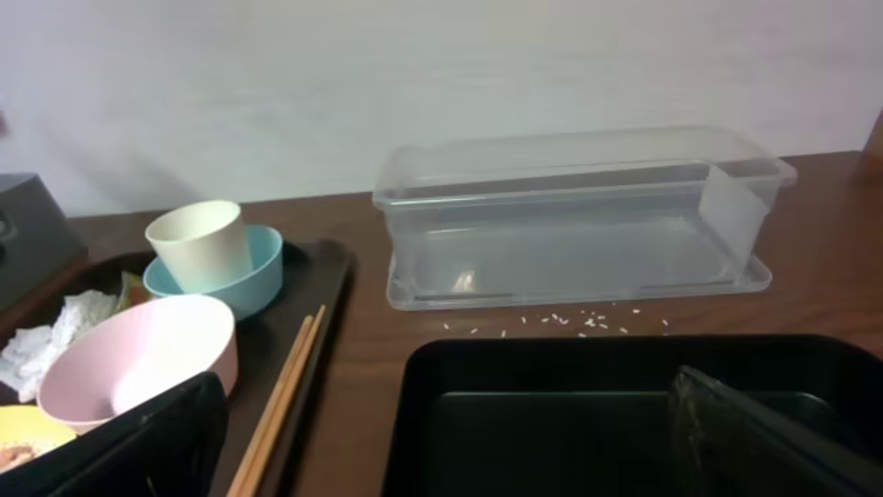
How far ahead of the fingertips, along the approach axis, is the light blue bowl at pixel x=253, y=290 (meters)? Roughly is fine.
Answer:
0.26
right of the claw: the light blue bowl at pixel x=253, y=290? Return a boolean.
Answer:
False
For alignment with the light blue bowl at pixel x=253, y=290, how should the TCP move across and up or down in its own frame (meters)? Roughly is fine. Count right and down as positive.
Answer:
(-0.16, 0.12)
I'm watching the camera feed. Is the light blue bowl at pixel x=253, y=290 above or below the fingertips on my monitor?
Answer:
Above
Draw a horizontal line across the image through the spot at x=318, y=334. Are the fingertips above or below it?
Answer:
Below
